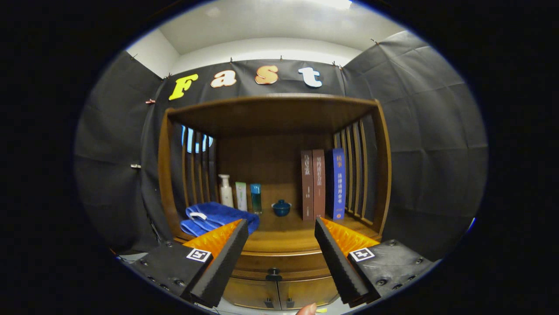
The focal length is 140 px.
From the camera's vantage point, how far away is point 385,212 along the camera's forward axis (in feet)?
0.851

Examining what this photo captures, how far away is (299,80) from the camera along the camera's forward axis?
1046 millimetres

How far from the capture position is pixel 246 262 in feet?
0.805

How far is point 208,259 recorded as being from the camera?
0.185 feet

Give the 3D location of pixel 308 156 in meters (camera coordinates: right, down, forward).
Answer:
(0.080, -0.024, 0.449)

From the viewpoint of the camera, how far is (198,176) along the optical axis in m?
0.440

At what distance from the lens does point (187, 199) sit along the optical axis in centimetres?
34.7

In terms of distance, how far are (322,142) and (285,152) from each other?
0.580 feet

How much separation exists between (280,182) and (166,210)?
45.5cm

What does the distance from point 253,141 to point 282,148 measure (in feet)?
0.434

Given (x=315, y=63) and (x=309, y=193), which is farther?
(x=315, y=63)

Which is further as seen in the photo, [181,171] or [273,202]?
[181,171]

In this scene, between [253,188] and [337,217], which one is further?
[253,188]

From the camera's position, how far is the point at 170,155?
28.6cm

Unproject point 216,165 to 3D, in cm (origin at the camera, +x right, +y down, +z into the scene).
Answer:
(-29.3, 1.1, 58.5)

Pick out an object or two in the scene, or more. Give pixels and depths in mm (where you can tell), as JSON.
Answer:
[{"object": "countertop", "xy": [279, 241], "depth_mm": 312}, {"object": "cabinet doors", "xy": [283, 292]}]

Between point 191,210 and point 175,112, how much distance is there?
30.5 centimetres

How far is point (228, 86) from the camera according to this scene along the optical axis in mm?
968
